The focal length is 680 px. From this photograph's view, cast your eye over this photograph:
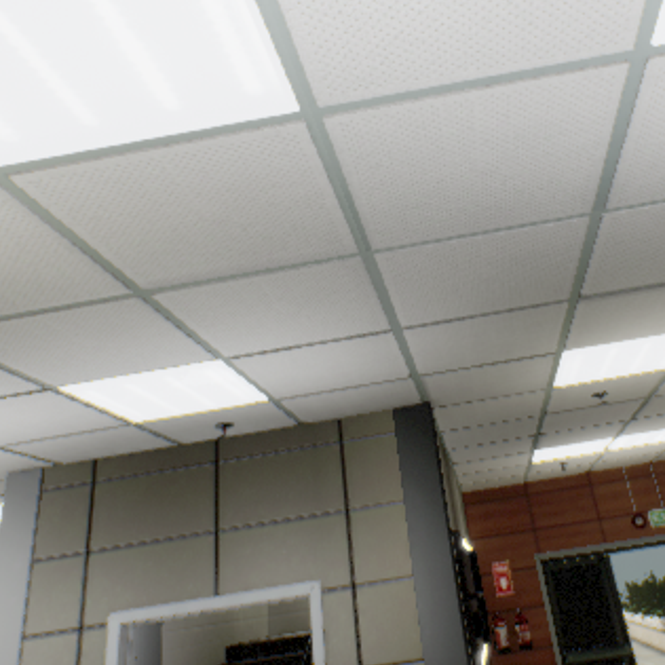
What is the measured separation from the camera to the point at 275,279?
306 centimetres

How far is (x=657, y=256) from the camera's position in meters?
3.20

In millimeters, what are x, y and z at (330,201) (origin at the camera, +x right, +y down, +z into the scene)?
(-1, -495, 2464)

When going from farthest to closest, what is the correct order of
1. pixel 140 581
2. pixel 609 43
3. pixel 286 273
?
pixel 140 581 → pixel 286 273 → pixel 609 43

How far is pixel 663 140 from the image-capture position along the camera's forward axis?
2235 mm

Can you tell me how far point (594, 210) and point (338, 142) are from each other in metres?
1.25

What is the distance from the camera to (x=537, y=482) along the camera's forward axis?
433 inches

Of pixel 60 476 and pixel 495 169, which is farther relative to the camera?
pixel 60 476

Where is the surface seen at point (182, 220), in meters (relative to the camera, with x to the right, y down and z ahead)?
(-0.54, -0.43, 2.51)

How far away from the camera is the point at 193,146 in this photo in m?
2.09

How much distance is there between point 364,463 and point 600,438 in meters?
3.89

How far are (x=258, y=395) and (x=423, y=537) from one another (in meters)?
1.61

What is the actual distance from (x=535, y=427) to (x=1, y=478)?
15.9ft

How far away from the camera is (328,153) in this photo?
2.19 meters

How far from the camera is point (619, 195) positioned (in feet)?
8.50

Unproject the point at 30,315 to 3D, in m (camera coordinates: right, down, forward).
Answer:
(-1.32, -0.11, 3.20)

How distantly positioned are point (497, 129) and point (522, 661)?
1003 cm

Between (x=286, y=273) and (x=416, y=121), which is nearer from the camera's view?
(x=416, y=121)

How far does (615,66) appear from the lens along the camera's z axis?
1.84m

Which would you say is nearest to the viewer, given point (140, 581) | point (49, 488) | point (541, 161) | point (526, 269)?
point (541, 161)

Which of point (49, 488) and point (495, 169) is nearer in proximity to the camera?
point (495, 169)

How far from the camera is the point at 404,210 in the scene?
257 cm

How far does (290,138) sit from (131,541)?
4.40 m
